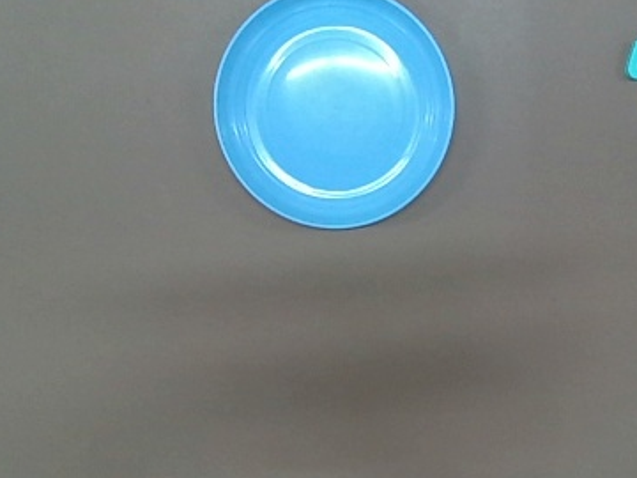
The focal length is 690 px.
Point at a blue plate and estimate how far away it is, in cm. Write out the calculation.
Position in the image: (335, 98)
Edge pixels: (214, 106), (453, 106)
Size in the image = 453 - 214 = 239 px
Real size: about 19.7 cm
Depth = focal length * real size / size in the image = 690 * 19.7 / 239 = 56.9 cm
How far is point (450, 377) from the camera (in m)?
0.642
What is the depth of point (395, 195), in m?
0.590
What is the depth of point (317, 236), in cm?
61.2
